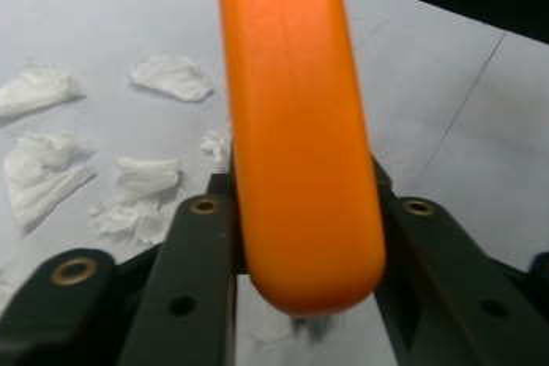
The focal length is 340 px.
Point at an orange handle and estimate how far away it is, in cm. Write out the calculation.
Position in the image: (314, 248)
Edges: (235, 162), (366, 145)
Size in the image = sqrt((366 - 235)^2 + (162 - 145)^2) = 132 px
Actual size ≈ 3.0 cm
Depth = focal length * actual size / size in the image = 340 * 3.0 / 132 = 7.7 cm
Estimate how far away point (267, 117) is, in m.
0.078
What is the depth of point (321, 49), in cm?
7.9
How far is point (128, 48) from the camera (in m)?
0.257
